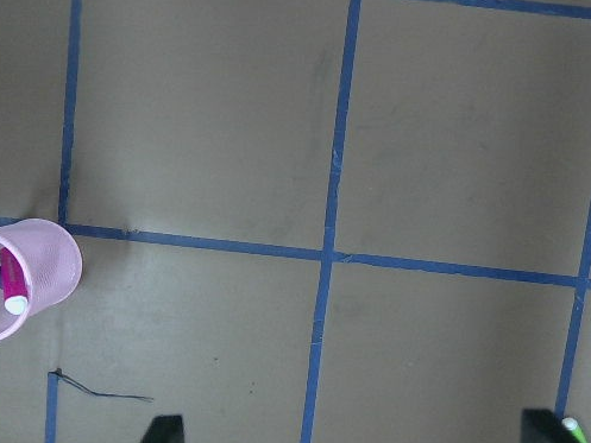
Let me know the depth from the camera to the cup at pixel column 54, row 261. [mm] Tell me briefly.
I'd say 464mm.
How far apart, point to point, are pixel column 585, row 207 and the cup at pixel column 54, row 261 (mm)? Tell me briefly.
The distance is about 470mm.
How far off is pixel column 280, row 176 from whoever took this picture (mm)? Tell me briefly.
I'd estimate 506mm.
